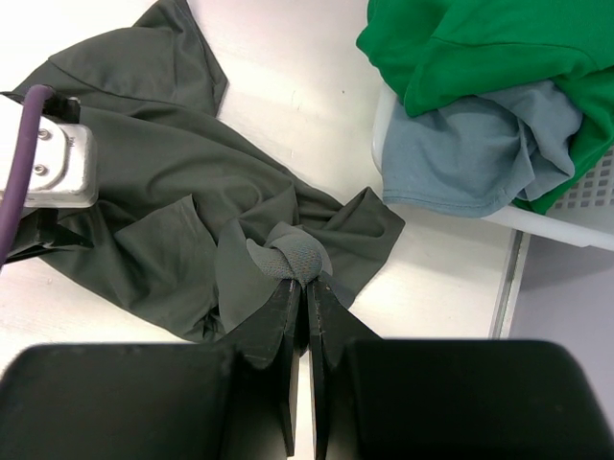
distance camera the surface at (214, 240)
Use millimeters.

367 millimeters.

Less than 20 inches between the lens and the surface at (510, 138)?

Yes

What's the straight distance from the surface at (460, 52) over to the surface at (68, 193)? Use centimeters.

roughly 24.6 centimeters

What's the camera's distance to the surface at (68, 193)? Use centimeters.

Close to 19.3 centimeters.

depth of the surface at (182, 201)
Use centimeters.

36.3 centimeters from the camera.

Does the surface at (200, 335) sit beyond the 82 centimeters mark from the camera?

No

